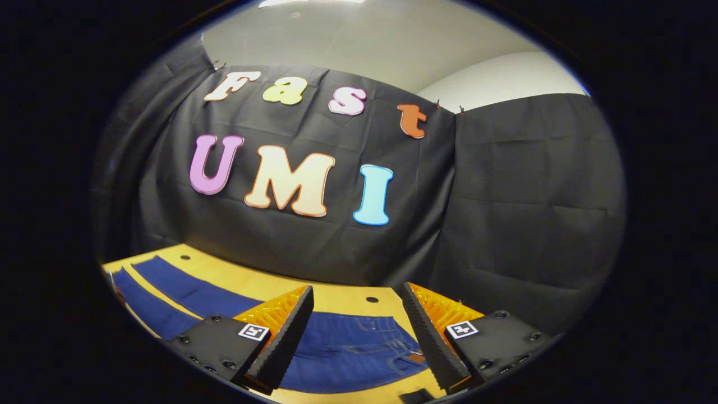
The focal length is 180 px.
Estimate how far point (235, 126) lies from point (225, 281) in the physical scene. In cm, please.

79.6 cm

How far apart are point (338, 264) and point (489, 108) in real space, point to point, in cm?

151.4 cm

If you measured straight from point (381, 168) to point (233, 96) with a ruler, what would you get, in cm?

97.0 cm

